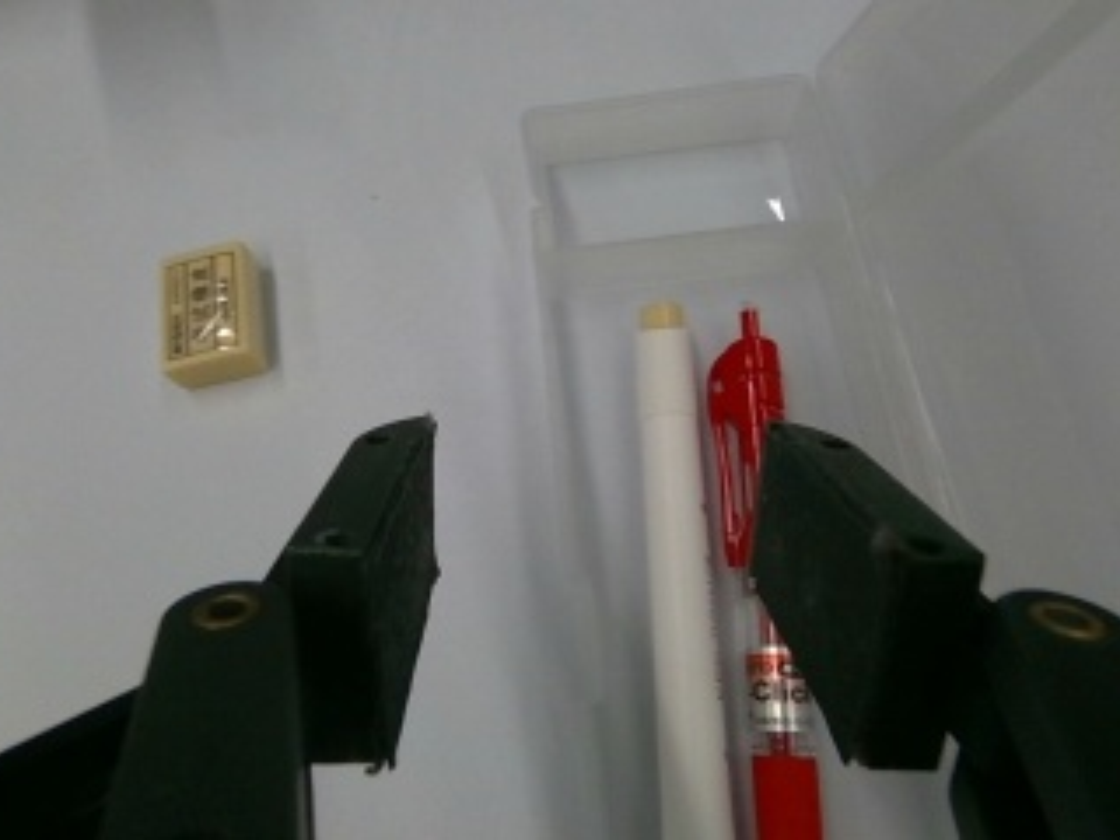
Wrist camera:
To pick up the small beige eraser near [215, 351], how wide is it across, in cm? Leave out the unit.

2.3

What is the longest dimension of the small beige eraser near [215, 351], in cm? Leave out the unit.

3.4

